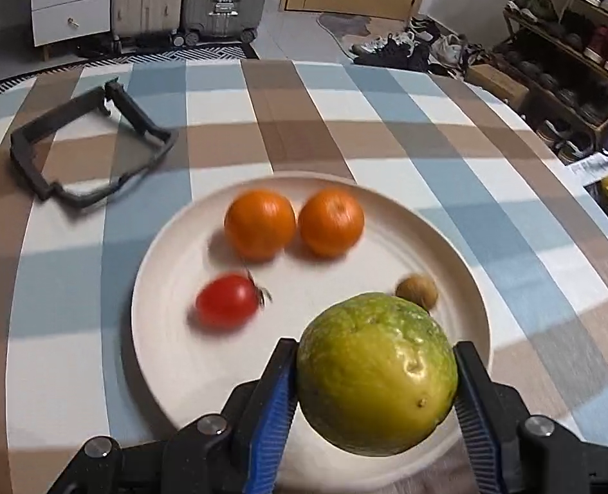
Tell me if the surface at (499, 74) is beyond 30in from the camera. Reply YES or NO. YES
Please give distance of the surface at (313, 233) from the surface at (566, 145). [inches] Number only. 64.8
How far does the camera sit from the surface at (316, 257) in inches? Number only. 11.3
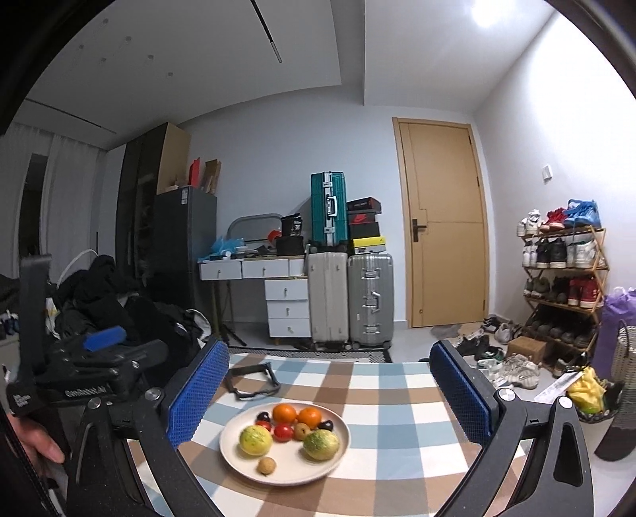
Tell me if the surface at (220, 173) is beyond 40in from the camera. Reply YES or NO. YES
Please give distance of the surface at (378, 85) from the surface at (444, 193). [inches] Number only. 56.0
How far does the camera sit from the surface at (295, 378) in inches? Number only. 24.1
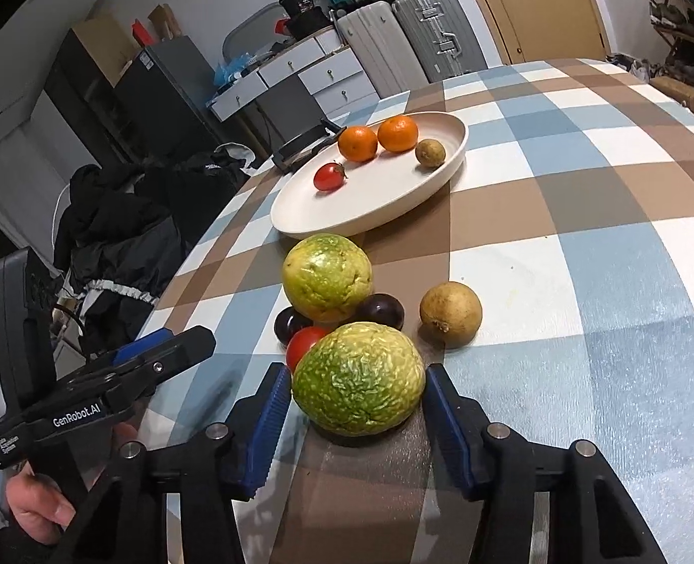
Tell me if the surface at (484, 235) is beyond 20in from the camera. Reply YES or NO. NO
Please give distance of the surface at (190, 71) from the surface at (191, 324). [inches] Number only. 97.5
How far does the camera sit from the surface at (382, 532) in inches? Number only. 3.8
